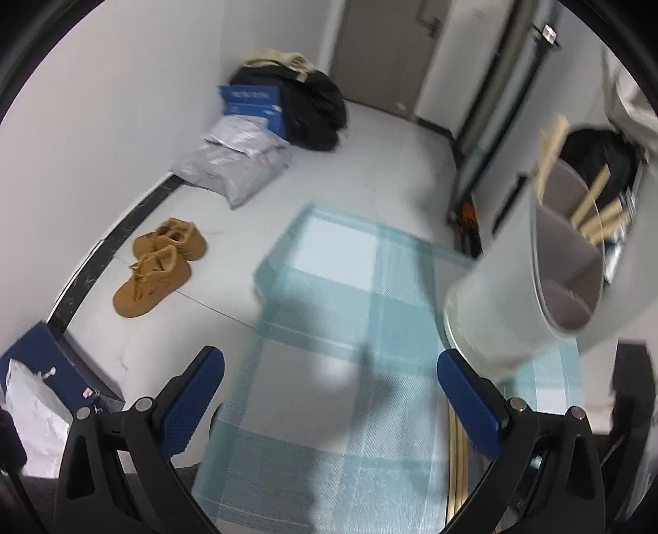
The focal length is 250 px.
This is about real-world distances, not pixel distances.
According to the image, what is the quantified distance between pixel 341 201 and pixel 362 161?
0.418m

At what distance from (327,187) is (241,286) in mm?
587

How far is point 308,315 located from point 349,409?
0.082m

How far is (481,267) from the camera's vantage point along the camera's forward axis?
185 mm

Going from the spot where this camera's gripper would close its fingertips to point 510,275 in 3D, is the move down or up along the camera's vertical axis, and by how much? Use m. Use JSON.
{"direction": "up", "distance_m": 0.038}

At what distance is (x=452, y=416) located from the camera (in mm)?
174

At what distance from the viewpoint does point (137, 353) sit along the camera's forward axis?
0.511 metres

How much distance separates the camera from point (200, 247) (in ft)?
2.276

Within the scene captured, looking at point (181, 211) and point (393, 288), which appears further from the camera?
point (181, 211)

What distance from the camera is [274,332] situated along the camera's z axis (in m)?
0.189

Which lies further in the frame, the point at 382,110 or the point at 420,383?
the point at 382,110

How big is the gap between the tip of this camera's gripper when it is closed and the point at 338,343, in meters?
0.068

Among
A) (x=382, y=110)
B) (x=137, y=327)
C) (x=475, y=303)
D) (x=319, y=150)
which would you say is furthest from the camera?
(x=382, y=110)

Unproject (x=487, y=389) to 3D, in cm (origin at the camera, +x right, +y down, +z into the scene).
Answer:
(5.7, 3.9, 7.1)

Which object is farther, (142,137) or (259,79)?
(259,79)

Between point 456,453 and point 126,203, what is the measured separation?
3.386ft

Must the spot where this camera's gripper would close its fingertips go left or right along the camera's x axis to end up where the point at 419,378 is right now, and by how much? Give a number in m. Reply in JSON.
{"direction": "right", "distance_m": 0.076}

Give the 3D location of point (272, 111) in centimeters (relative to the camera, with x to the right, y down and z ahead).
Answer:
(-24.6, -73.5, 90.2)

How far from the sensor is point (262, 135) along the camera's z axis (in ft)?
2.980

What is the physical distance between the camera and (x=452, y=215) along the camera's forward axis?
989 millimetres

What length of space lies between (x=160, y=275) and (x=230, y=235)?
0.939 ft

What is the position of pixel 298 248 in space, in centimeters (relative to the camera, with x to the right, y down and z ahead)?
(-2.9, -3.1, 24.3)

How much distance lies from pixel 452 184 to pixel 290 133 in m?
0.961

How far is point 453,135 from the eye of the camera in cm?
183.4

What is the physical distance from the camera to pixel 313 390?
0.171m

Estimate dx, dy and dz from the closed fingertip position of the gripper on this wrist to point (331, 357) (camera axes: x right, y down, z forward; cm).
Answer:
(0.2, 2.4, 5.8)

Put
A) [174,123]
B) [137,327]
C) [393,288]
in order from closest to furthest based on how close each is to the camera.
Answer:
1. [393,288]
2. [137,327]
3. [174,123]
